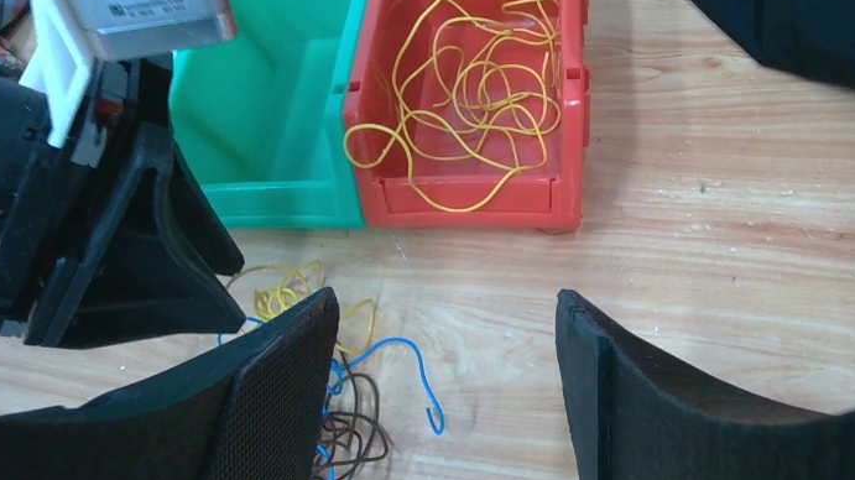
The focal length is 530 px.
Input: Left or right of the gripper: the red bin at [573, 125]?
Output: right
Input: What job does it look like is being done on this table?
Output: Cords or wires appear to be getting sorted by colour into bins.
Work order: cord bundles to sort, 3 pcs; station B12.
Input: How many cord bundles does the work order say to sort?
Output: 3 pcs
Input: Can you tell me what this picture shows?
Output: A wooden-looking surface holds a green bin and a red bin with yellow cord in it, with yellow, blue and brown strands lying loose and black gripper parts in view.
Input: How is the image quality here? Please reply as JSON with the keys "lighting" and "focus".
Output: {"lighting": "bright enough to see the scene clearly", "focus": "slightly soft"}
